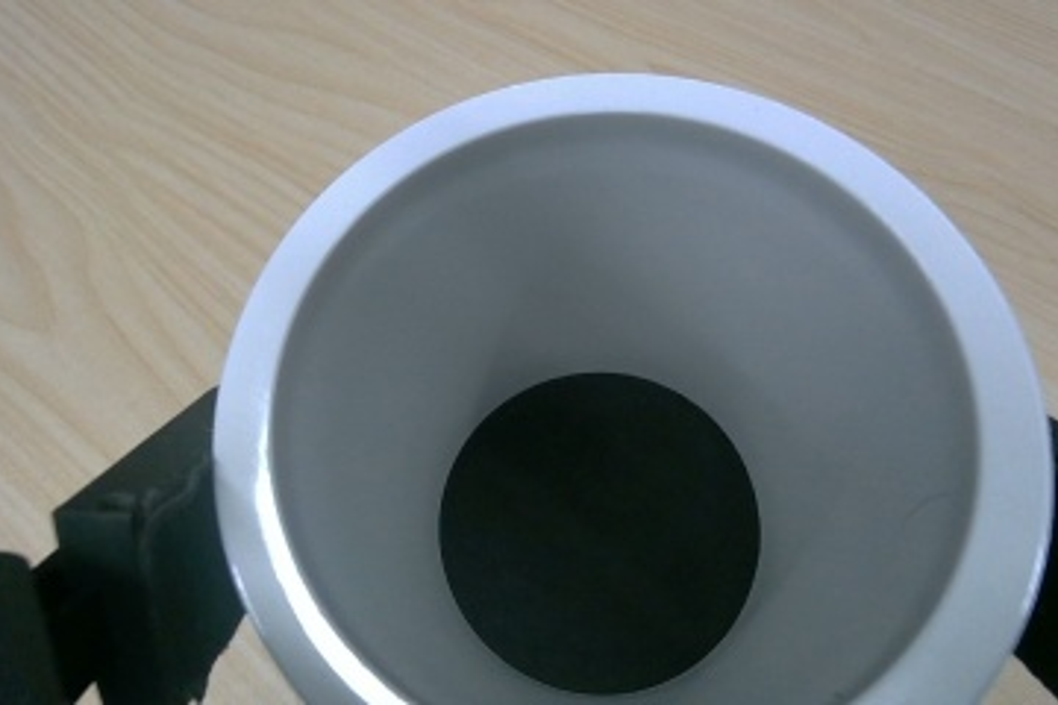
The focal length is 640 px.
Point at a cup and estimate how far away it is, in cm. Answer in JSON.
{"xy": [624, 295], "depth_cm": 10.4}
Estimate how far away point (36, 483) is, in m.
0.170
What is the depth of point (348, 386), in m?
0.086
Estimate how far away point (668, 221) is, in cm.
9.1
